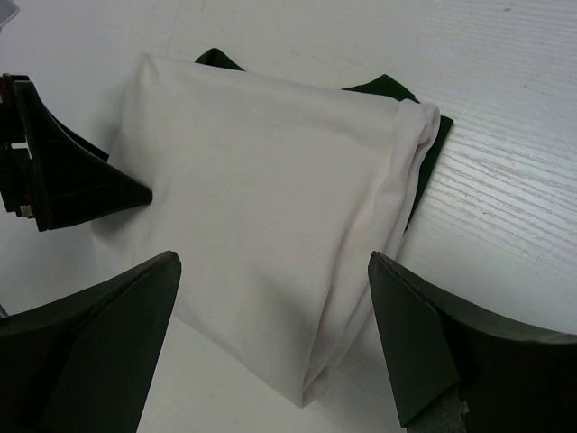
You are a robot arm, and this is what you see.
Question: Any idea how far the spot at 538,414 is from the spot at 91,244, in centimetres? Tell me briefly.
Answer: Roughly 42.5 cm.

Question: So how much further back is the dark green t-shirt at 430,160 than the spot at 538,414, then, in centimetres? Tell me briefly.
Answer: Something like 17.1 cm.

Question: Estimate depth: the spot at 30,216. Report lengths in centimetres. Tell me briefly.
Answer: About 26.3 cm.

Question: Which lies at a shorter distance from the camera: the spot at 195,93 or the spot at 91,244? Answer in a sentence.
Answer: The closer one is the spot at 195,93.

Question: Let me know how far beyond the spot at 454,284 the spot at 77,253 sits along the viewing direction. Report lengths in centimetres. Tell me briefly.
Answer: By about 18.6 cm.

